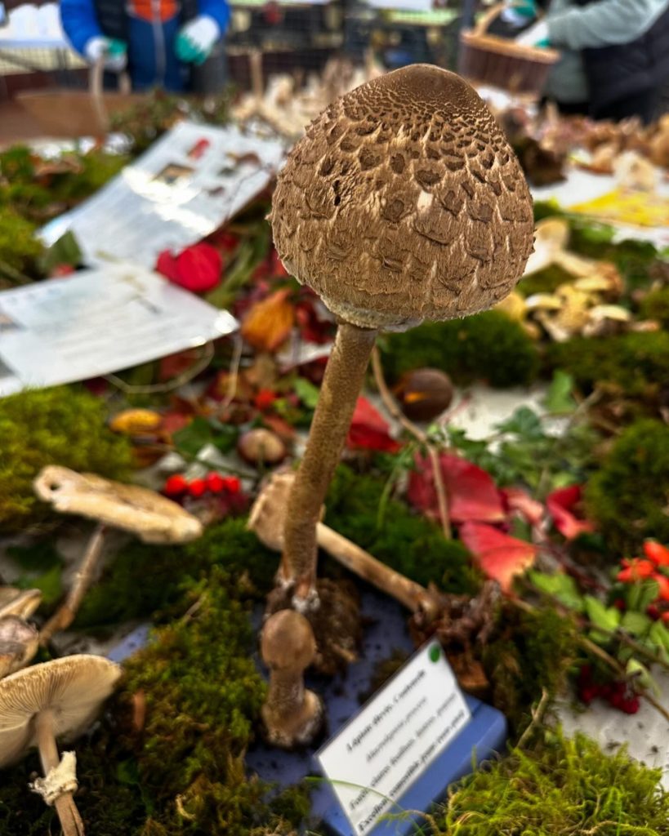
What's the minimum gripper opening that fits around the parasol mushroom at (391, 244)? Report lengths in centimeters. 10 cm.
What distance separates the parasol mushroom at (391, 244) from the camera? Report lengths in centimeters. 33 cm.
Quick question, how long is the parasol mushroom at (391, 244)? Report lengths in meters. 0.22 m.
